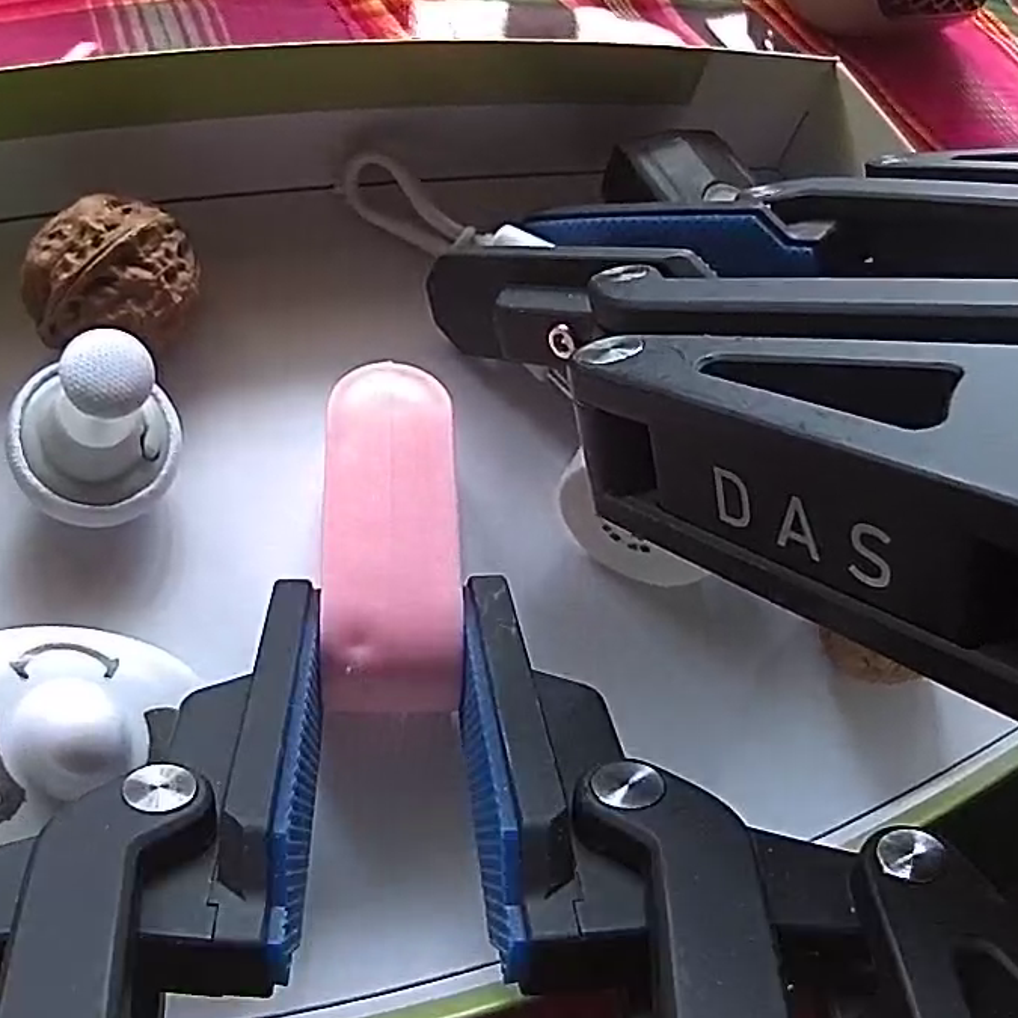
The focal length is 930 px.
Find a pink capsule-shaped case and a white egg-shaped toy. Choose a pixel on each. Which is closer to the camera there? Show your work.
Pink capsule-shaped case: pixel (389, 516), depth: about 11.6 cm
White egg-shaped toy: pixel (24, 735), depth: about 9.2 cm
Compare the depths: 9.2 < 11.6
Closer to the camera: white egg-shaped toy
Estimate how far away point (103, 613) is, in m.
0.126
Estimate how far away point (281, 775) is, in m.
0.082
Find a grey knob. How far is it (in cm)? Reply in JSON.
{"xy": [95, 426], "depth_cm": 11.9}
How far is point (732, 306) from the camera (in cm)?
9.5
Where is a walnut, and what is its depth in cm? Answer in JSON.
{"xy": [110, 267], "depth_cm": 13.4}
